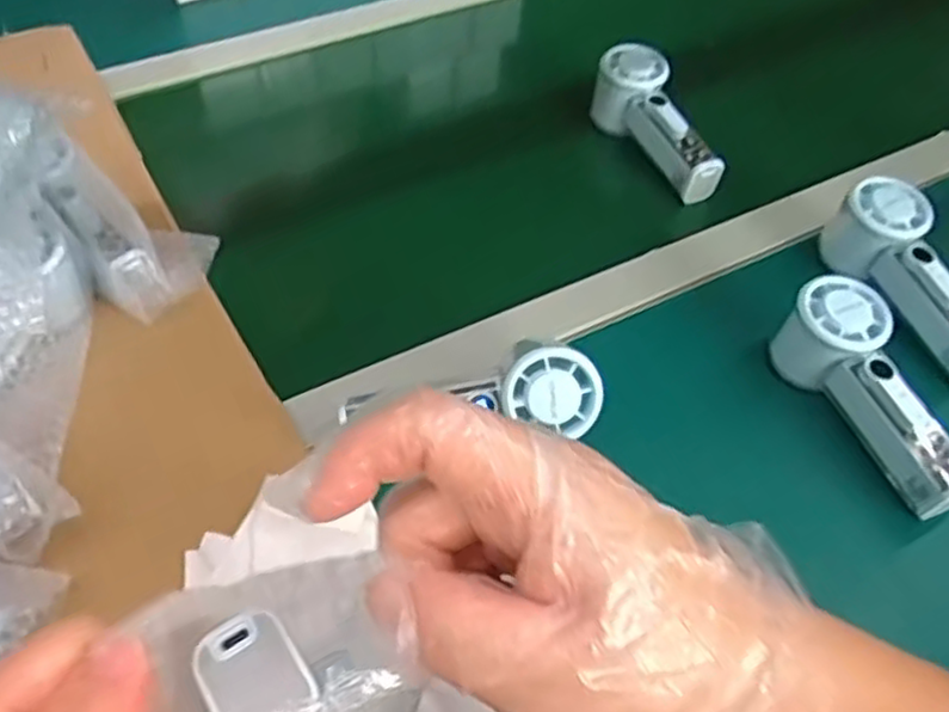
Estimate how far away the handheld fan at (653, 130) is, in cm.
69.4
